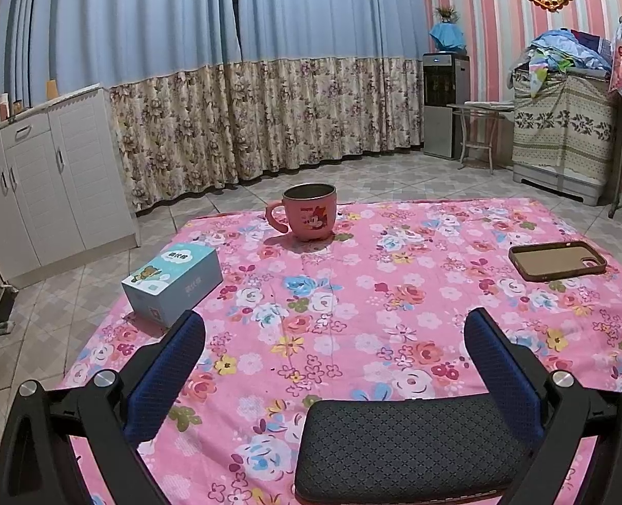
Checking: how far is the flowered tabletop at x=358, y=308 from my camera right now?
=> 0.33 metres
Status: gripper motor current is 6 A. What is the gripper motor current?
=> 6 A
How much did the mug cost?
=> I can't tell the mug's price from a photo.
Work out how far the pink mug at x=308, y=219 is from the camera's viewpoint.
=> 0.44 metres
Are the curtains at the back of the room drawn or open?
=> They are drawn closed.
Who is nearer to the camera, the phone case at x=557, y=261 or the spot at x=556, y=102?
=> the phone case at x=557, y=261
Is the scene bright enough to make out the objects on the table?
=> Yes, the lighting is good enough to see the objects on the table clearly.
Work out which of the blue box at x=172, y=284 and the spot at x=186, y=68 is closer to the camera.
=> the blue box at x=172, y=284
